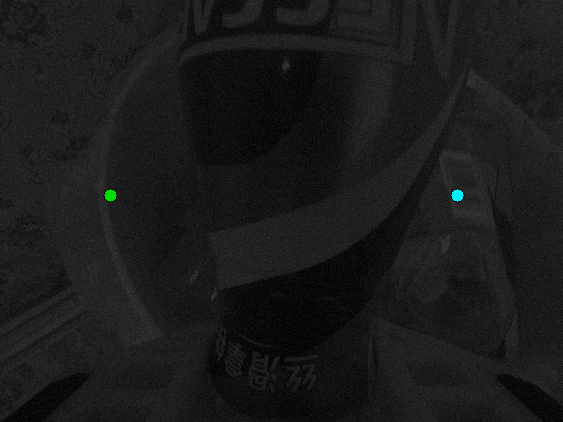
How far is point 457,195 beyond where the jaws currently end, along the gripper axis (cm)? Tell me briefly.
About 6.3 centimetres along the axis.
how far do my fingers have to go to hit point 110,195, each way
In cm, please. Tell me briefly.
About 6.5 centimetres to the left, 2.4 centimetres up and 4.4 centimetres forward.
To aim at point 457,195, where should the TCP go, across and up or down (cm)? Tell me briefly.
6.9 centimetres to the right and 1.7 centimetres up, roughly.
